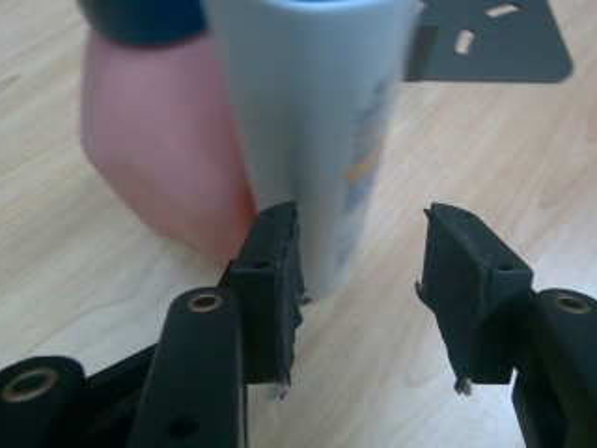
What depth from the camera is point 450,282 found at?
0.287ft

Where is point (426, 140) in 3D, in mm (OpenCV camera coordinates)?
(73, -47, 225)

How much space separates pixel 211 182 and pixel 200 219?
0.75 inches

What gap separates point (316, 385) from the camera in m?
0.171

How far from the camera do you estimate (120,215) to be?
0.689 ft

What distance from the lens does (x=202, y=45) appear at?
0.107 m

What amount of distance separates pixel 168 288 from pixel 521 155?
20.0cm

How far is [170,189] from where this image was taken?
132 mm

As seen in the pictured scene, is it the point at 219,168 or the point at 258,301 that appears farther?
the point at 219,168

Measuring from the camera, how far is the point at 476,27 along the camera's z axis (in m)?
0.264

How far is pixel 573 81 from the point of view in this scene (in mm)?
243

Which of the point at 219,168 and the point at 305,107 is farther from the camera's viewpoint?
the point at 219,168

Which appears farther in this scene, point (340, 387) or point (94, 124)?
point (340, 387)

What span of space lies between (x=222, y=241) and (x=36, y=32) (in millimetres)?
222

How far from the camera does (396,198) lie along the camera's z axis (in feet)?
0.687

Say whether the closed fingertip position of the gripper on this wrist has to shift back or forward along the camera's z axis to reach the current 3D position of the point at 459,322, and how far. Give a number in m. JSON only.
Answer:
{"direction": "back", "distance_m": 0.029}

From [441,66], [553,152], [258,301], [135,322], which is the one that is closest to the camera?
[258,301]

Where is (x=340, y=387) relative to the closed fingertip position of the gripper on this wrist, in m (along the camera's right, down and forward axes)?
(0.000, 0.062, 0.058)

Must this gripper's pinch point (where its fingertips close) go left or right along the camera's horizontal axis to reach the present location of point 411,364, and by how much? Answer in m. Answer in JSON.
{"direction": "right", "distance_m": 0.032}

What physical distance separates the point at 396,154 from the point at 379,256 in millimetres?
62

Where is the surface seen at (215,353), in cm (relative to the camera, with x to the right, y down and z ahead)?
(-1.2, 1.9, 6.1)

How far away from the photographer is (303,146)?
0.104 metres

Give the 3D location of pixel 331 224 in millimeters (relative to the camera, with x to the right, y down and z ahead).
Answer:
(11, 0, 128)

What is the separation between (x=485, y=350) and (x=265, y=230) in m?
0.051

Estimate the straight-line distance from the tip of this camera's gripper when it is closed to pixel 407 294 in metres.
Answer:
0.086

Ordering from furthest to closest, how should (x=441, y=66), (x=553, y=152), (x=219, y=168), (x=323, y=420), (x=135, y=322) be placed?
(x=441, y=66), (x=553, y=152), (x=135, y=322), (x=323, y=420), (x=219, y=168)

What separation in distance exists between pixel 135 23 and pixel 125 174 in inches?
2.17
